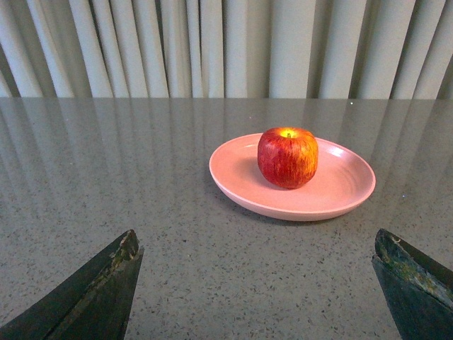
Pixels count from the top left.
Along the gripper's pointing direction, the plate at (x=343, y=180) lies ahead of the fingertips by 8 inches.
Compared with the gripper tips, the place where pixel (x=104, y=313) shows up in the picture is lower.
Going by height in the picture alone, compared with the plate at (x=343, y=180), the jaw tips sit lower.
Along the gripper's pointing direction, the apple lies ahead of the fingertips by 8 inches.
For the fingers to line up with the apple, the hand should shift 2 inches to the right.
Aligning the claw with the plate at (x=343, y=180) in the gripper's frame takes 5 inches to the right and 4 inches down.
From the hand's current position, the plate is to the right.
